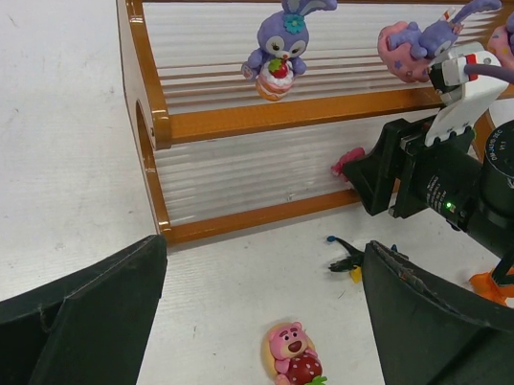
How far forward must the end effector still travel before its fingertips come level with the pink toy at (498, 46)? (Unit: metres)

0.288

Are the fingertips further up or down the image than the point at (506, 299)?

Up.

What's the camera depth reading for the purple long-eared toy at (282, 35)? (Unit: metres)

0.251

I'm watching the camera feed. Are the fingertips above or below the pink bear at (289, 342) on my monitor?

Above.

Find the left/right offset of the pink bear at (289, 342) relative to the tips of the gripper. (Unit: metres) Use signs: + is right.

0.018

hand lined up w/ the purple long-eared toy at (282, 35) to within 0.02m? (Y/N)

Y.

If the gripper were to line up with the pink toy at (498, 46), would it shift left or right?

right

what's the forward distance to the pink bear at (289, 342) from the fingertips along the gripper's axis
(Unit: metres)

0.041

